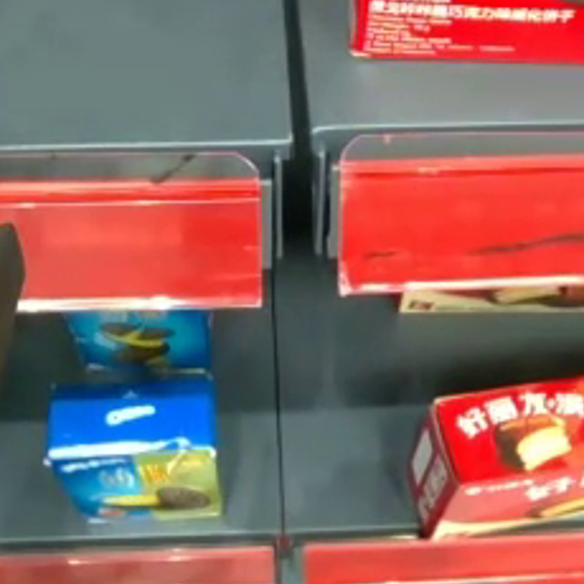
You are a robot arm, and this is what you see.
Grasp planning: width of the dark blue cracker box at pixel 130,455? about 9.6cm
